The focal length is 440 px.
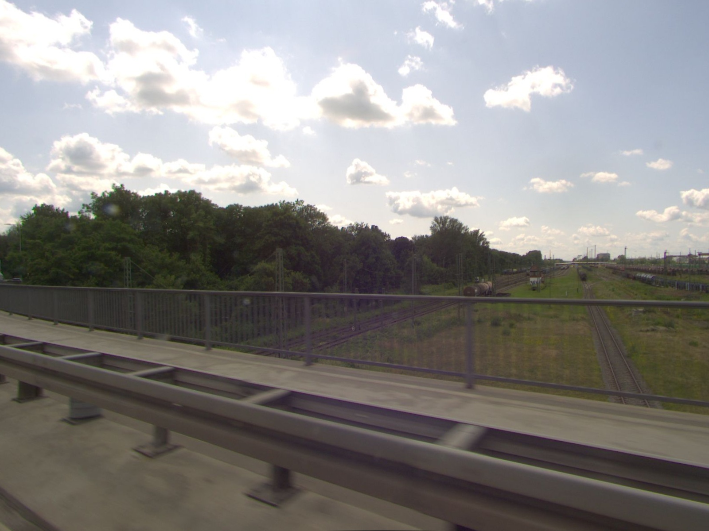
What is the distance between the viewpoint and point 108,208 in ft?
252

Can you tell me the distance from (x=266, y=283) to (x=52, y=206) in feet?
136

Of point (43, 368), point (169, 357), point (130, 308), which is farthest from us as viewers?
point (130, 308)

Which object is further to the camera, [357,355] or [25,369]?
[357,355]

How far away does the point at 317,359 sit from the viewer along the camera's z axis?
152ft

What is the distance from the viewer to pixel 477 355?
1804 inches

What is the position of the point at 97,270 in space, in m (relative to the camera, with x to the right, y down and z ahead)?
(-32.30, 0.62, 57.00)

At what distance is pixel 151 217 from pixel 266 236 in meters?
21.0

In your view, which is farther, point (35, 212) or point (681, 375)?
point (35, 212)

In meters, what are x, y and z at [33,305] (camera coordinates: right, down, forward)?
(-9.52, 1.15, 13.57)

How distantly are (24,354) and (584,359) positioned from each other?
47.1 m

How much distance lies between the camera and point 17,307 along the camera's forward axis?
1492 centimetres

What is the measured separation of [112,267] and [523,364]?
5202 centimetres

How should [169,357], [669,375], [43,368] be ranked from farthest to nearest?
[669,375] > [169,357] > [43,368]

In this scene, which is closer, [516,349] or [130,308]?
[130,308]

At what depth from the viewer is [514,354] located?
150ft

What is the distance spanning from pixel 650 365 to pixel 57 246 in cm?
7086

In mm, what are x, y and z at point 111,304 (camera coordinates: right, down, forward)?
(-5303, 827, 9887)

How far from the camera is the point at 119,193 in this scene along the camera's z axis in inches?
3040

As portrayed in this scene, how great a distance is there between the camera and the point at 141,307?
358 inches

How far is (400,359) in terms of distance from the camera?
43.8m

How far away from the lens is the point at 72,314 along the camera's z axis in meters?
11.4

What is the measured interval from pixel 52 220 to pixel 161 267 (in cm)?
2163
